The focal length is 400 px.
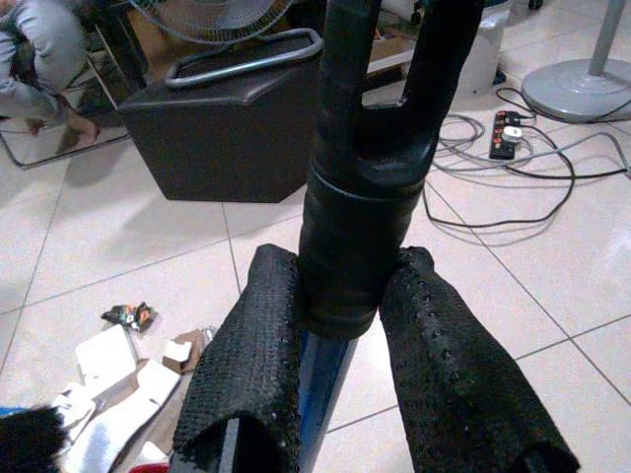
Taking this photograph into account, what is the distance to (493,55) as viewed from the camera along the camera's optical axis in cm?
119.2

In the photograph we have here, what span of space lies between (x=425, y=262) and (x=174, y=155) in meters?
1.039

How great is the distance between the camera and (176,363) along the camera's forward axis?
751mm

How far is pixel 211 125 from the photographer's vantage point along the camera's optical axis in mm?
931

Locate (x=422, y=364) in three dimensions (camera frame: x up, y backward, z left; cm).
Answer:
(-2.2, -6.8, -1.8)

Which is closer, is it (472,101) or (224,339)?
(224,339)

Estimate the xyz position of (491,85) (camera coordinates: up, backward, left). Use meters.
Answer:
(0.480, -1.277, -0.564)

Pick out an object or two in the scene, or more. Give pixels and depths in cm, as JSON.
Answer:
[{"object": "black grip", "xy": [364, 196], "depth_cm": 7.2}]

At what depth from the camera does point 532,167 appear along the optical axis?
993mm

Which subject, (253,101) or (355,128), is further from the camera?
(253,101)

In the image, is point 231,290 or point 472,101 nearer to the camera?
point 231,290

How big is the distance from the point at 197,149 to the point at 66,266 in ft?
1.536

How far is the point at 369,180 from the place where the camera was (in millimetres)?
70

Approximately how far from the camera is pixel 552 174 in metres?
0.965

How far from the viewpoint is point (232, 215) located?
1.058 meters

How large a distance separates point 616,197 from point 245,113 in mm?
853

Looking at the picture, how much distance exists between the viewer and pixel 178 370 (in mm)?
742

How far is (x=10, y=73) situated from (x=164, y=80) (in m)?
0.582
